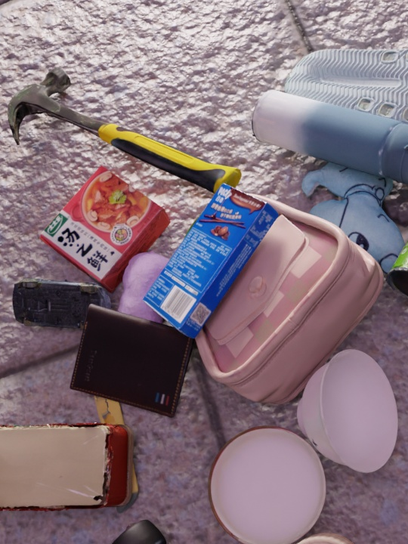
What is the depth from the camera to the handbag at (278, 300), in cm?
74.3
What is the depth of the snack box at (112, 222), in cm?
82.4
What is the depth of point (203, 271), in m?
0.72
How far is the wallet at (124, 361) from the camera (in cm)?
75.4
